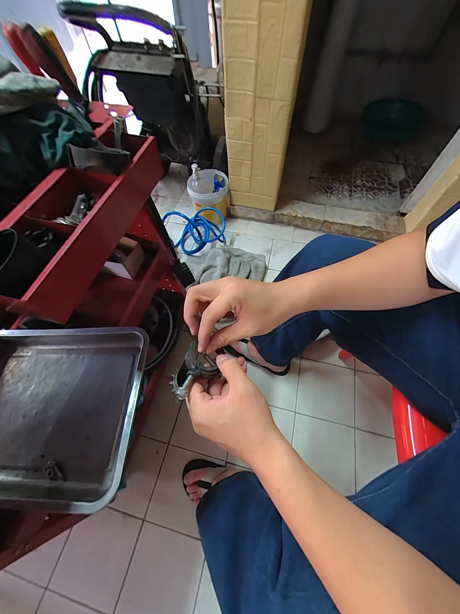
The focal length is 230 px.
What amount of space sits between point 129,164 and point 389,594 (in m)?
0.514

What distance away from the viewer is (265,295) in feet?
0.893

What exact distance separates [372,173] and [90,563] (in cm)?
196.5

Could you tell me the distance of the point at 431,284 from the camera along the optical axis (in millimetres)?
310

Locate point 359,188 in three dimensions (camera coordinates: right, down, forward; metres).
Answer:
(0.699, -0.637, 1.221)

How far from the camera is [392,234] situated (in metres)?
1.040

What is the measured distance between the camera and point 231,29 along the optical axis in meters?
0.585

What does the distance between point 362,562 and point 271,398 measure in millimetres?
630

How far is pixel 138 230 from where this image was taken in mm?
600

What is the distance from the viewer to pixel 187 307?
0.273 m

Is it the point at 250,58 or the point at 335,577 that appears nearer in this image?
the point at 335,577

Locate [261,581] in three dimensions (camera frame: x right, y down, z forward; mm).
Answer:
(38, 331, 272)

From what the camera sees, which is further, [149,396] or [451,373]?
[149,396]

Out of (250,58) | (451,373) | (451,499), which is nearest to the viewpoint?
(451,499)

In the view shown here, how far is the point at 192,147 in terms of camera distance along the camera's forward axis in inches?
41.25

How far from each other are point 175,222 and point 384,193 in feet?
3.637

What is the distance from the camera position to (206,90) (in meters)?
0.807

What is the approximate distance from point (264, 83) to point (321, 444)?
1.154 meters

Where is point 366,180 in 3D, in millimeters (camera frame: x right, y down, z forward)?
(752, -697, 1246)

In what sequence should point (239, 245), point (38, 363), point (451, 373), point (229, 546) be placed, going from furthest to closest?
point (239, 245) > point (38, 363) > point (229, 546) > point (451, 373)

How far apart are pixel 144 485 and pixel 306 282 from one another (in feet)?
2.601

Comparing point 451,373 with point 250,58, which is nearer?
point 451,373

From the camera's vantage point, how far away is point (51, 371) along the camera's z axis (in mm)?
472
